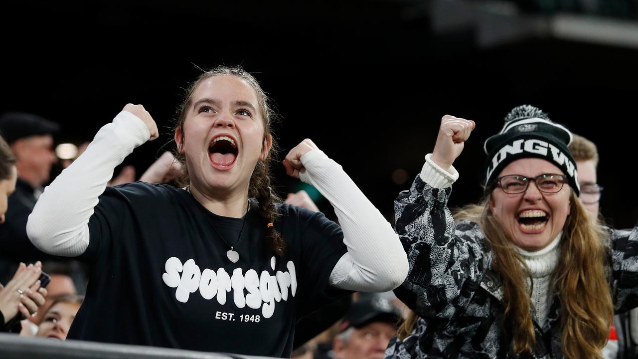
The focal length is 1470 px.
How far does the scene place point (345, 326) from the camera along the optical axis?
7152 millimetres

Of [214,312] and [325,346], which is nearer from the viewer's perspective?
[214,312]

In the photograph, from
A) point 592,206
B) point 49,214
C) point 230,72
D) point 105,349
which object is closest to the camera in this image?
point 105,349

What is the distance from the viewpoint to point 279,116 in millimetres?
4949

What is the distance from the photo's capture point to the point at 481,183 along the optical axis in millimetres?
5453

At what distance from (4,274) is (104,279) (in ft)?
12.4

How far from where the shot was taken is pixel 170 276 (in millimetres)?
3594

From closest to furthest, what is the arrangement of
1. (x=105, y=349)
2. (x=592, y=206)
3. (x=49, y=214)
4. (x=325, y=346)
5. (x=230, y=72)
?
1. (x=105, y=349)
2. (x=49, y=214)
3. (x=230, y=72)
4. (x=592, y=206)
5. (x=325, y=346)

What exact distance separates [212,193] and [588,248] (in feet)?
4.63

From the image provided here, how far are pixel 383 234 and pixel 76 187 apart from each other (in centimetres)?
93

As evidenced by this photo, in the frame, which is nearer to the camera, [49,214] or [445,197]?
[49,214]

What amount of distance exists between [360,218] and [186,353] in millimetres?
1376

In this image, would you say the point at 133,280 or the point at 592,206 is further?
the point at 592,206

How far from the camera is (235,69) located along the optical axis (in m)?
4.38

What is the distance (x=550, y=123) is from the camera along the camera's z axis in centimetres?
493

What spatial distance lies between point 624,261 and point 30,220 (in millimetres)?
2244

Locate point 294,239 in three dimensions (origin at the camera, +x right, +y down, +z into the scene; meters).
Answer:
(-0.07, 0.17, 4.14)

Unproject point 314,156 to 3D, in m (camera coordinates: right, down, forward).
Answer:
(-0.01, -0.06, 4.11)

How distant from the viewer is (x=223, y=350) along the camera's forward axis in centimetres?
359

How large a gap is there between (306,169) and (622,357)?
2132 mm

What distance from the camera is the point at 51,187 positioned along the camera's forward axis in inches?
130

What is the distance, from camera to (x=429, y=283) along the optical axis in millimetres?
4273

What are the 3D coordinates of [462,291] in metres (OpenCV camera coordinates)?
(0.44, 0.34, 4.49)
